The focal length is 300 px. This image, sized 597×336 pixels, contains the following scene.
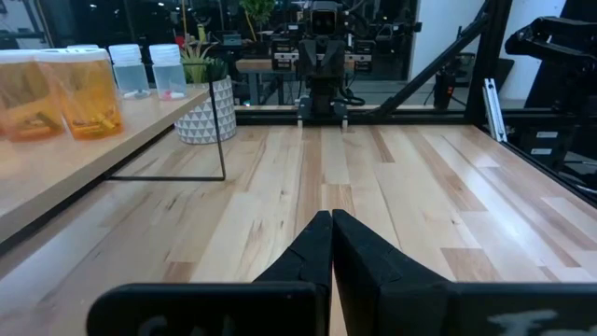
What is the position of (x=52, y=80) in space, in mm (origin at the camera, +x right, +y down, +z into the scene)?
(-186, -68, 224)

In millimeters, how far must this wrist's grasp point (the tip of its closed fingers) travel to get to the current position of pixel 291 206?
312

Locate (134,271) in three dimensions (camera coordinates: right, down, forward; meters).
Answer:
(-0.174, 0.104, 0.313)

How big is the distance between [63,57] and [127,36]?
423.8cm

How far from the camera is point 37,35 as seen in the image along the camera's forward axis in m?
3.443

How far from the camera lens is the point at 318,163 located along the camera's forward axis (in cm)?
54.2

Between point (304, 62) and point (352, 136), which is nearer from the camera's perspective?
point (304, 62)

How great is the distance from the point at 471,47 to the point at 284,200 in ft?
2.052

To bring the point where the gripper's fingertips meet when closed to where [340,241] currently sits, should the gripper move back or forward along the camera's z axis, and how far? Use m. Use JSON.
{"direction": "back", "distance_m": 0.024}

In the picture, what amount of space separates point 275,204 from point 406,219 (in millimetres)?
175

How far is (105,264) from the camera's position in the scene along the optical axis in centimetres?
32.2

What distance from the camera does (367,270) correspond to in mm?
64

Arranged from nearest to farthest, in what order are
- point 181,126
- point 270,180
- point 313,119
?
1. point 270,180
2. point 181,126
3. point 313,119

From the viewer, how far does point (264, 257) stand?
12.98 inches

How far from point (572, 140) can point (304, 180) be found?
0.664 m

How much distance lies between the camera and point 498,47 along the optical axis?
0.641 metres

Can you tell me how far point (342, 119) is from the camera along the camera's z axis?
0.729 metres

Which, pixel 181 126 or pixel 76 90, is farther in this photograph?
pixel 181 126

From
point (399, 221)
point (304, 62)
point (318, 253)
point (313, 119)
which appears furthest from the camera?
point (313, 119)

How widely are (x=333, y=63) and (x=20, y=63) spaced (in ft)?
1.332

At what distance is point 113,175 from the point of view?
511mm

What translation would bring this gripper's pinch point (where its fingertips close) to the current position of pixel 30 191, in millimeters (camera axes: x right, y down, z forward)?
(-164, -8, 59)

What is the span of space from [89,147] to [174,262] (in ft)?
0.499

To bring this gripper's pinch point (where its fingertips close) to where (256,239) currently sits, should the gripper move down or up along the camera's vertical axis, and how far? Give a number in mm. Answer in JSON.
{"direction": "down", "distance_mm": 60}

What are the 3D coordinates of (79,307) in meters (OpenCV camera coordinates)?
(-0.203, 0.124, 0.274)

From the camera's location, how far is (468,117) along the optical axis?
719 mm

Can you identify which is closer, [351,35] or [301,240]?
[301,240]
